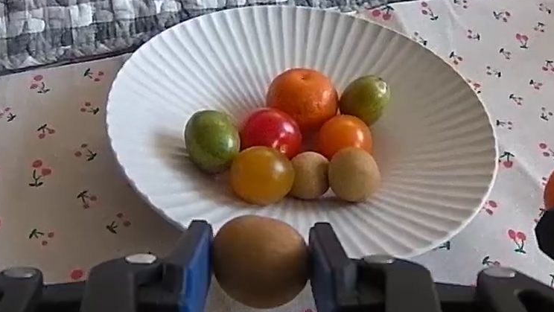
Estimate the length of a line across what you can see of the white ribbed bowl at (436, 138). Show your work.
True size ≈ 21.3 cm
Edge pixels: (110, 93), (496, 161)
Size in the image = sqrt((496 - 110)^2 + (161 - 93)^2) = 392 px
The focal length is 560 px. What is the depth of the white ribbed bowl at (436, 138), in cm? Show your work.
Distance from the camera = focal length * true size / size in the image = 560 * 21.3 / 392 = 30.4 cm
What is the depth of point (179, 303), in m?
0.103
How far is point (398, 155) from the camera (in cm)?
31.6
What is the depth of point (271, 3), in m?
0.424
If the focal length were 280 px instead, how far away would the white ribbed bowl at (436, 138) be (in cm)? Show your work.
Distance from the camera = focal length * true size / size in the image = 280 * 21.3 / 392 = 15.2 cm
